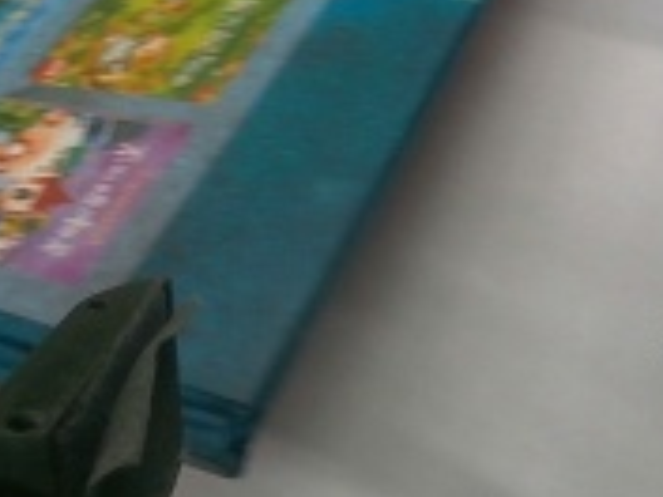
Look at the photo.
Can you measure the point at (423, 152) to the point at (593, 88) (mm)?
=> The actual distance between the point at (423, 152) and the point at (593, 88) is close to 46 millimeters.
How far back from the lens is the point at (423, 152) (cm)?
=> The point at (423, 152) lies at roughly 20.6 centimeters from the camera.
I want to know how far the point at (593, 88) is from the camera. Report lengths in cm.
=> From where the picture was taken, the point at (593, 88) is about 20.6 centimeters away.
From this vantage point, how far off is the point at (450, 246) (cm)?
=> Along the camera's viewing axis, the point at (450, 246) is 18.5 centimeters out.
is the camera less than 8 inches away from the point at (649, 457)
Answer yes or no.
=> Yes.
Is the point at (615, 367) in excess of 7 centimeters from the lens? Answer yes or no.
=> Yes.
